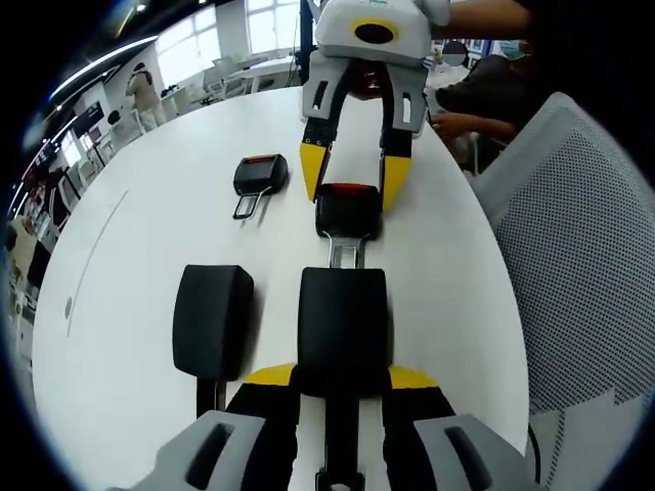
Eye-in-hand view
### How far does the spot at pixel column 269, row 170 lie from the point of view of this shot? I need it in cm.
19

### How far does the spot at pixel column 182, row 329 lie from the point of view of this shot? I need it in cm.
11

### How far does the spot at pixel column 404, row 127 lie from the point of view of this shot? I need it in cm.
14

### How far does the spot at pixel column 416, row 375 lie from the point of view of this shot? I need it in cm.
9

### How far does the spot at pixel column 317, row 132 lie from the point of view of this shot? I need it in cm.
15

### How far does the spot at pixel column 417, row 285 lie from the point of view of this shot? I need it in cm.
16

